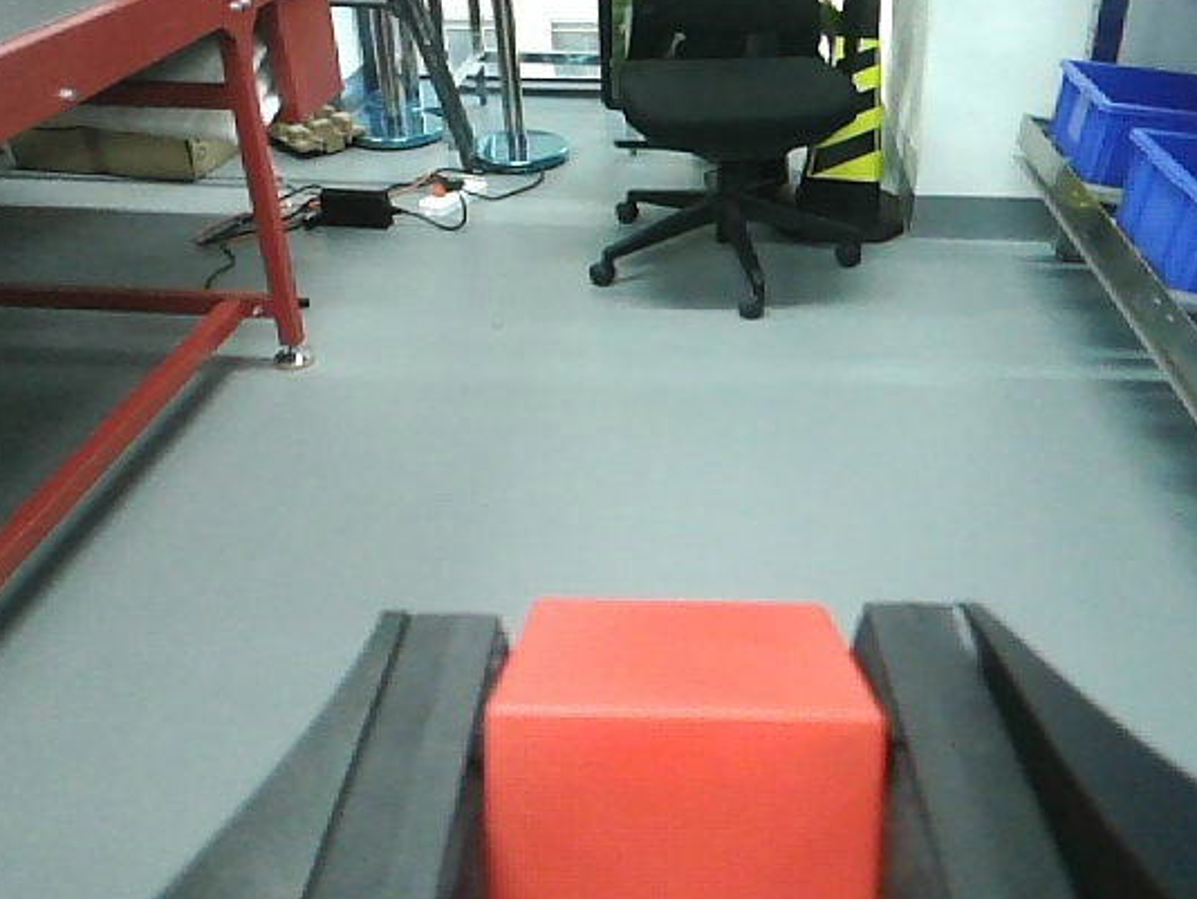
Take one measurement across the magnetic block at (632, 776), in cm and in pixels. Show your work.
Physical span ≈ 3.2 cm
Edge pixels: (487, 776), (882, 776)
Span in pixels = 882 − 487 = 395 px
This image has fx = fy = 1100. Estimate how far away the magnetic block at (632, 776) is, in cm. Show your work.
Depth = focal length × physical span / span in pixels = 1100 × 3.2 / 395 = 8.9 cm
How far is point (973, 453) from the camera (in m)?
1.951
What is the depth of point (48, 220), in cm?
293.7
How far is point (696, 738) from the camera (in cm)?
8.9
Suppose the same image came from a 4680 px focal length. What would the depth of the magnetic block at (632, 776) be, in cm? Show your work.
Depth = focal length × physical span / span in pixels = 4680 × 3.2 / 395 = 37.9 cm
